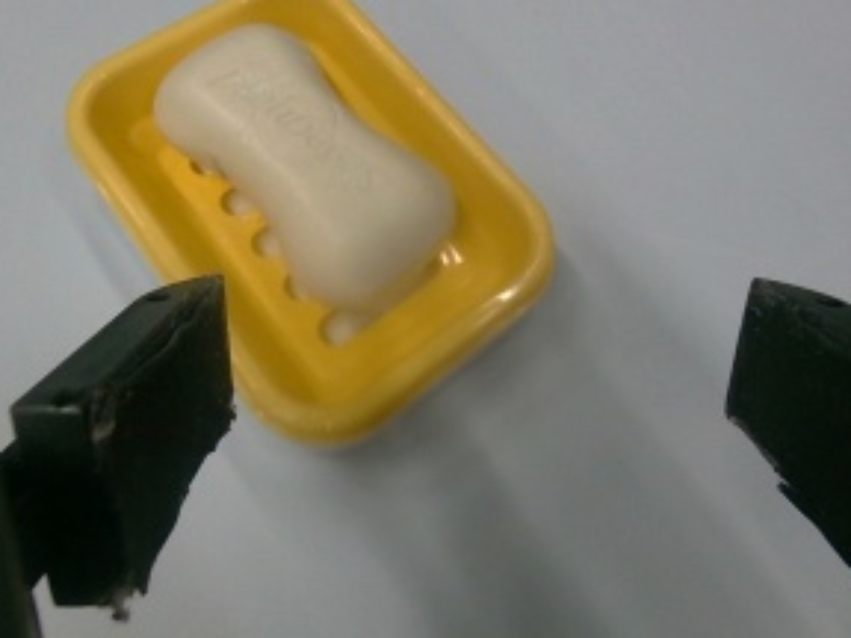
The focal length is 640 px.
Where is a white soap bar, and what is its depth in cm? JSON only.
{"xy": [353, 202], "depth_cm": 16.6}
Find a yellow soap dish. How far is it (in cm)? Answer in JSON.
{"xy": [323, 385], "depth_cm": 17.5}
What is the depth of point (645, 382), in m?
0.20
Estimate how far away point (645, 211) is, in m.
0.22
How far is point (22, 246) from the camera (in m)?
0.20
